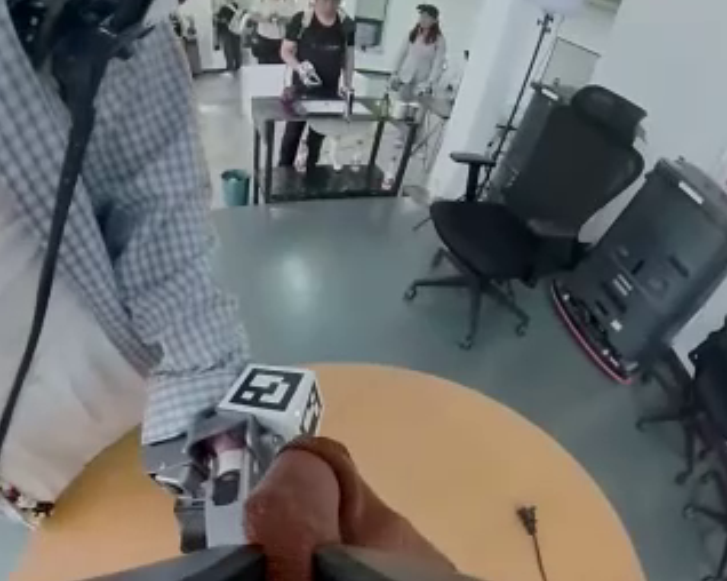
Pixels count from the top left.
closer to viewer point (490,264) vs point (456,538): Point (456,538).
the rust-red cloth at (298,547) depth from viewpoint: 0.08m.
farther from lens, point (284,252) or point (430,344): Point (284,252).
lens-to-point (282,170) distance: 2.45m.
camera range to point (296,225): 2.08m.
